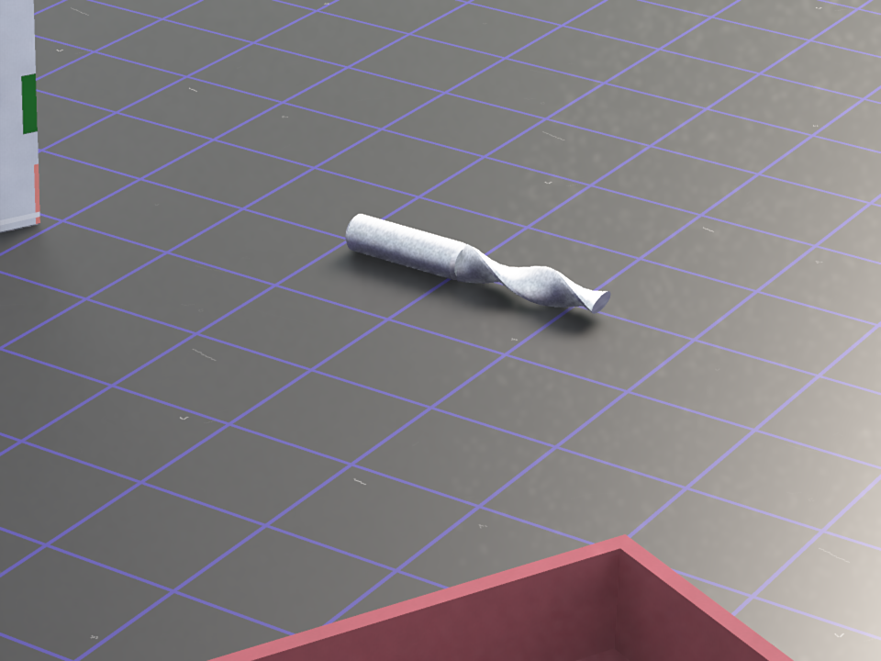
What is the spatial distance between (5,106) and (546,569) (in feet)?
1.01

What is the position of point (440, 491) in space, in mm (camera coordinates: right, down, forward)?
(0, 45, 882)

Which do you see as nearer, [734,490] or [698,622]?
[698,622]

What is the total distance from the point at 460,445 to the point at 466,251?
0.359 ft

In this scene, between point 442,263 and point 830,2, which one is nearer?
point 442,263

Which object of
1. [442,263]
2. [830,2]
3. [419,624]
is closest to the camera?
[419,624]

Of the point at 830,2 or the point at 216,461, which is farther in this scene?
the point at 830,2

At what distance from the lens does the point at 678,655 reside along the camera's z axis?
0.78 metres

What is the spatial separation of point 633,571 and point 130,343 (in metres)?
0.23

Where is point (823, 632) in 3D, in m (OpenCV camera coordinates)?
(0.099, 0.078, 0.821)

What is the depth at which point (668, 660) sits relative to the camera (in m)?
0.79

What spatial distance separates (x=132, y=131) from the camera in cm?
110.6

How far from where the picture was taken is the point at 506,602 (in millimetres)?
779

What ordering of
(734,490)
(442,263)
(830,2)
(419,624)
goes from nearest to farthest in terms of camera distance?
1. (419,624)
2. (734,490)
3. (442,263)
4. (830,2)

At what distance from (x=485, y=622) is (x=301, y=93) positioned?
402mm

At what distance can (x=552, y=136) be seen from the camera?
111.3 centimetres

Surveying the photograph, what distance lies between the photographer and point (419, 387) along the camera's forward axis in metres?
0.94

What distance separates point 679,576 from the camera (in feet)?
2.56

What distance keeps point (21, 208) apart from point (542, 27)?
0.861 feet

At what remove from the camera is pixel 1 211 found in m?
1.02

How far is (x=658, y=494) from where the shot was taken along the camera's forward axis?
0.88 metres

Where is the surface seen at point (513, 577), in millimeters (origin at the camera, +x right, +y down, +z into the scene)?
(18, 60, 778)
